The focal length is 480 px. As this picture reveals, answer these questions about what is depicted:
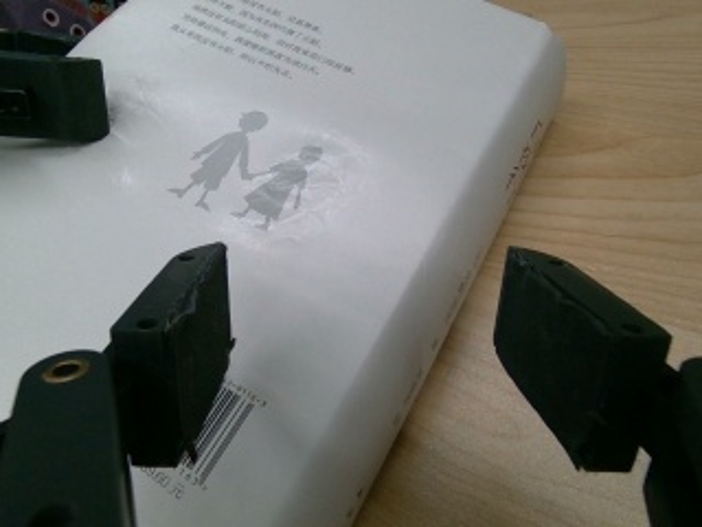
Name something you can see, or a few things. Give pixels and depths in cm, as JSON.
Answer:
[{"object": "barcode", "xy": [227, 422], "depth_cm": 9.9}]

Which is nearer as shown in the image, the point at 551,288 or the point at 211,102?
the point at 551,288

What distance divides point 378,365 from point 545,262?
0.050 m

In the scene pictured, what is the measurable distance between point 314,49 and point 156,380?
0.447 feet

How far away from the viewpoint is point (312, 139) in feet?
0.498

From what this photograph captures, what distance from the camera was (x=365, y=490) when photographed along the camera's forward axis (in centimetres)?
12.6

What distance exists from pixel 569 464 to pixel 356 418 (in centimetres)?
5.8

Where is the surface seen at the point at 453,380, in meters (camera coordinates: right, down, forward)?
(0.031, 0.036, 0.147)

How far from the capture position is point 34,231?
0.139 metres

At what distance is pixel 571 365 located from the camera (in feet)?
0.255

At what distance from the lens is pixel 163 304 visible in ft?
0.244

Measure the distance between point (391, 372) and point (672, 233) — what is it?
0.110 m

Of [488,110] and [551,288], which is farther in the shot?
[488,110]

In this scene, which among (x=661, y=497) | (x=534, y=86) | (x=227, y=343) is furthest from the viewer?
(x=534, y=86)

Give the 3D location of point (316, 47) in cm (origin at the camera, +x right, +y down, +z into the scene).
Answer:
(-1.2, -7.6, 16.8)

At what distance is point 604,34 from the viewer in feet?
0.802

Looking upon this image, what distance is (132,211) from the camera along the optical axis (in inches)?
5.57

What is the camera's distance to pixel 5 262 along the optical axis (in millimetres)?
135
